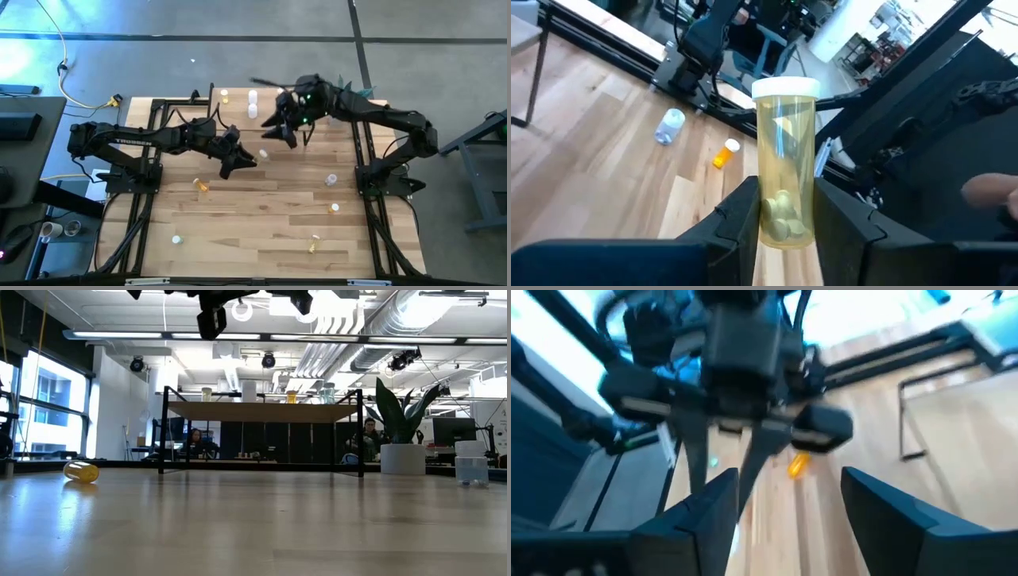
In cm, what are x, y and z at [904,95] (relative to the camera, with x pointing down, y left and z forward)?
(-44.9, -126.7, 232.5)

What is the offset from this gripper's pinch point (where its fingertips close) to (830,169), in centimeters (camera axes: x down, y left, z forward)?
(5.1, -18.0, 64.7)

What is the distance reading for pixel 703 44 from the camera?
0.50 metres

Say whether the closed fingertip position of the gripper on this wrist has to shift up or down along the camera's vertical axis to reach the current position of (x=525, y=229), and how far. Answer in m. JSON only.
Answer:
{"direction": "down", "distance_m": 0.071}

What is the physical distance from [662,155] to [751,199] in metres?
0.40

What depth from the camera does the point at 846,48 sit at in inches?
185.81

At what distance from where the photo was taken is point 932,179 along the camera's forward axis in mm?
1839

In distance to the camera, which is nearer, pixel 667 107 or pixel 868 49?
pixel 667 107

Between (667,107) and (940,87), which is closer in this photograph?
(667,107)

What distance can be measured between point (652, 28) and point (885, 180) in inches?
82.69

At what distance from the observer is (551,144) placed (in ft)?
1.12

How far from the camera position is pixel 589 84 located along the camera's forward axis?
44.7 centimetres

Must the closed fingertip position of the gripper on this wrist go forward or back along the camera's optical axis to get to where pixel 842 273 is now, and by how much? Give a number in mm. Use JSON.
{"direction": "back", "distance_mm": 37}

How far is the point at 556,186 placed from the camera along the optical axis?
0.31 metres

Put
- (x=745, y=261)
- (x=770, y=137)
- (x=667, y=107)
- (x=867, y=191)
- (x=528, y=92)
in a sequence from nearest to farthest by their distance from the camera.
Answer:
(x=745, y=261), (x=770, y=137), (x=528, y=92), (x=667, y=107), (x=867, y=191)

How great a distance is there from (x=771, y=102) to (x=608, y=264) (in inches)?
2.89

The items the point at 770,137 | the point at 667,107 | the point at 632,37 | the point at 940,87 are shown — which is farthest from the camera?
the point at 940,87

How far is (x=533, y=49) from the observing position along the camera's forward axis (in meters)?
0.42

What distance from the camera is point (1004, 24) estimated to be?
3024 millimetres

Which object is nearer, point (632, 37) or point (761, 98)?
point (761, 98)

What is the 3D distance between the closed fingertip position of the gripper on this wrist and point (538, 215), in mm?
323

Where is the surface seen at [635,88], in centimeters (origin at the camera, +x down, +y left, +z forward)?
(-11.4, 26.3, 51.1)

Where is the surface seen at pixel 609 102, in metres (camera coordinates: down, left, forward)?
(-0.075, 0.276, 0.446)

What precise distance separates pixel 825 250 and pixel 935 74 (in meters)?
2.62

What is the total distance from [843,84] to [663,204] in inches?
185.79

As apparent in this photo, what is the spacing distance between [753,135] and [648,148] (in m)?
0.27

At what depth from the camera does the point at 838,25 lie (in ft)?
14.78
